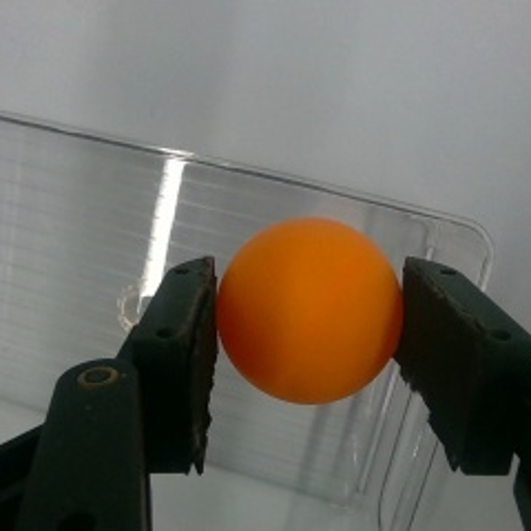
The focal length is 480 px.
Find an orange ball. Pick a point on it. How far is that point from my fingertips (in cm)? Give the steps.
Where the fingertips would meet: at (308, 297), depth ≈ 11.4 cm
Orange ball: at (308, 304), depth ≈ 8.3 cm
Forward = object depth − fingertip depth = 8.3 − 11.4 = -3.1 cm
Right of the fingertips ≈ -0.3 cm
Down from the fingertips ≈ -0.1 cm
Total distance = √(forward² + right² + down²) = √((-3.1)² + (-0.3)² + (-0.1)²) = 3.1 cm
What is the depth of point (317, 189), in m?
0.219
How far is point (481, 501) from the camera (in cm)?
23.3
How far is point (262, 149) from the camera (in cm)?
22.1
